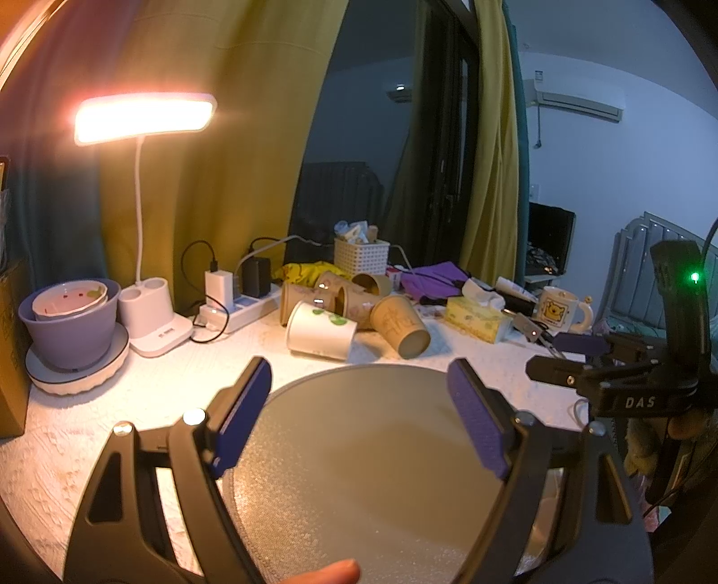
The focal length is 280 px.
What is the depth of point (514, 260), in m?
1.126
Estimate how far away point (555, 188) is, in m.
1.588
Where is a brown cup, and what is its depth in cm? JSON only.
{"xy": [400, 326], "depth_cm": 37.2}
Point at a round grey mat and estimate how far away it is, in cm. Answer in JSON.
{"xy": [382, 472], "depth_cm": 19.2}
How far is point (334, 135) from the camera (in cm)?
83.6
